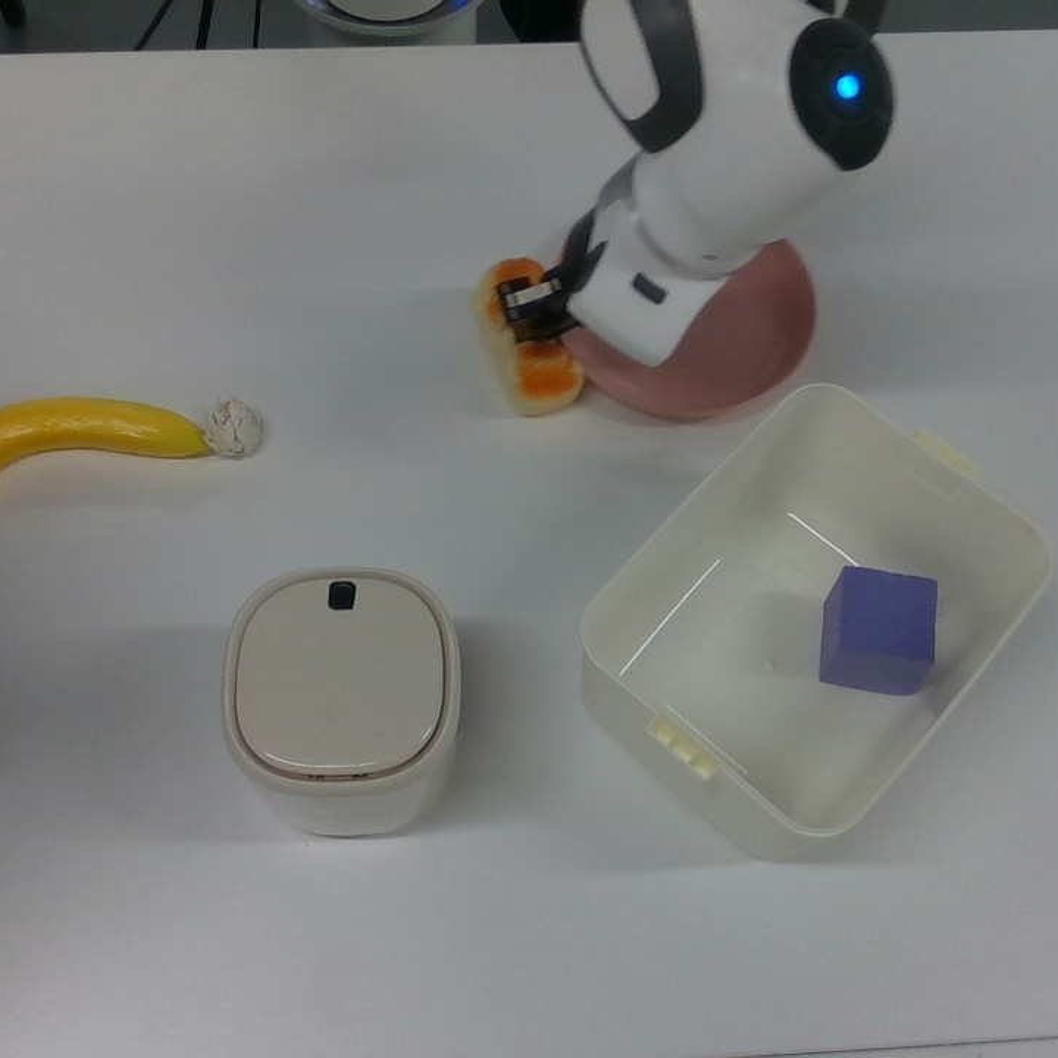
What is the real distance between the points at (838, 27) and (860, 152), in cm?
6.0
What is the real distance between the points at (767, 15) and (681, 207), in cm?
10.7
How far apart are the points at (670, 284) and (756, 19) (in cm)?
15.4
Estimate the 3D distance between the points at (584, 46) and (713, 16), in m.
0.080
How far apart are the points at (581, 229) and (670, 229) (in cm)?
9.8
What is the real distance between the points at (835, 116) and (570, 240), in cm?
22.2
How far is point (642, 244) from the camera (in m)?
0.734
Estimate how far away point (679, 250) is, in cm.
72.1
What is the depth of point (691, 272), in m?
0.735
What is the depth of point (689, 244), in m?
0.716
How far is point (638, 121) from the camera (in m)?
0.681
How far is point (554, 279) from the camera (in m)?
0.831
